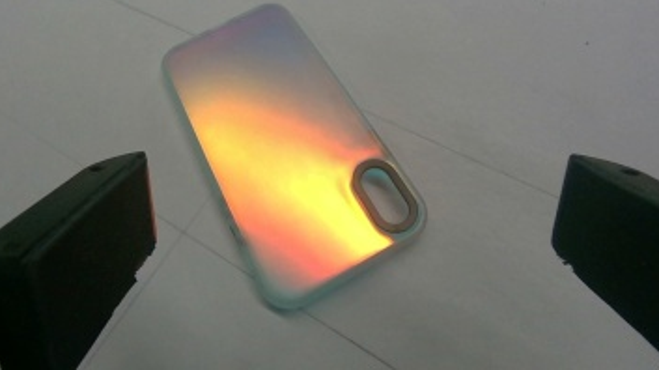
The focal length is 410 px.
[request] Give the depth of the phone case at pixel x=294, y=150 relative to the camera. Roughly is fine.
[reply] 19cm, roughly.
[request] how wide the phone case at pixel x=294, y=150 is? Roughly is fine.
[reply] I'd say 8cm.
